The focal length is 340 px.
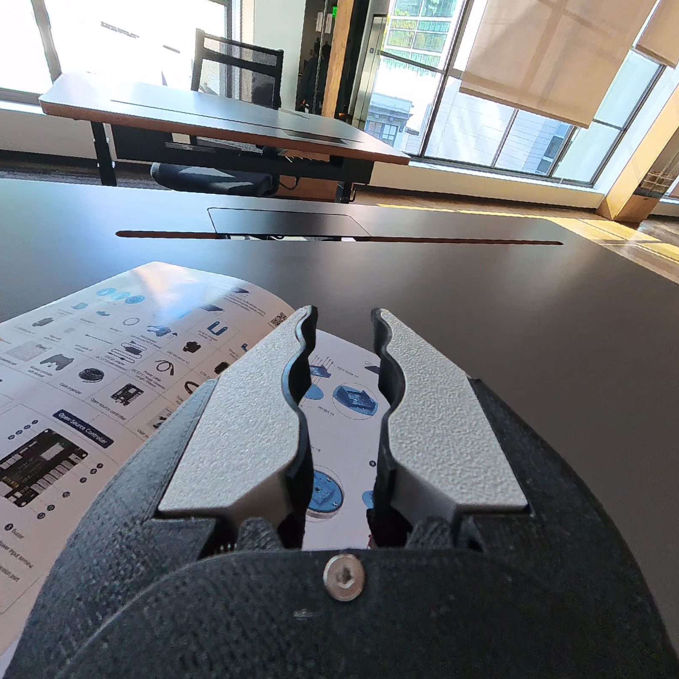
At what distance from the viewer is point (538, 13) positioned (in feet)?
10.790

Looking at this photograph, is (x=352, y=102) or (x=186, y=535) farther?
(x=352, y=102)

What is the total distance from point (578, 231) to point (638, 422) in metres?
5.071

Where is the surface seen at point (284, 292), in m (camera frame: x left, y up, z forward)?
(0.062, 0.055, 0.401)

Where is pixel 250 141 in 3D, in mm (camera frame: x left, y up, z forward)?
(296, 669, 1165)

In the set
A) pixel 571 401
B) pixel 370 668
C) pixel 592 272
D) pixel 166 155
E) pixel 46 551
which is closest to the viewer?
pixel 370 668

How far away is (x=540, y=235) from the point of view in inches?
32.53

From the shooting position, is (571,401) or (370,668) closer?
(370,668)

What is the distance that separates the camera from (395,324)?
120 millimetres

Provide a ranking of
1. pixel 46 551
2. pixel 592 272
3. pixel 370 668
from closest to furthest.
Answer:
1. pixel 370 668
2. pixel 46 551
3. pixel 592 272

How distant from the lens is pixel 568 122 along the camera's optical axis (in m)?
4.236

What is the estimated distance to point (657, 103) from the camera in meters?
4.684

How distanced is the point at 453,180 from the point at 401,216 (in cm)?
388.8

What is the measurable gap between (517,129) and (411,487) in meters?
5.511

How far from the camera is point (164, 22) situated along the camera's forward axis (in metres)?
2.566

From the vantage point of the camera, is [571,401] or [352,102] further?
[352,102]

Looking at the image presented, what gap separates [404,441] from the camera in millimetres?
76

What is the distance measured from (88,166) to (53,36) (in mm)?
801

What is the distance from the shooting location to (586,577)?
0.052m

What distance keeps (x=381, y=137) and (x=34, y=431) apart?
4280mm

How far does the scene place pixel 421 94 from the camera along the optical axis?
359.3 cm

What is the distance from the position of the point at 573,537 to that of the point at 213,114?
5.099 ft

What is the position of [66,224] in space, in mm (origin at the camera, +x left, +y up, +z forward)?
(327, 139, 424)
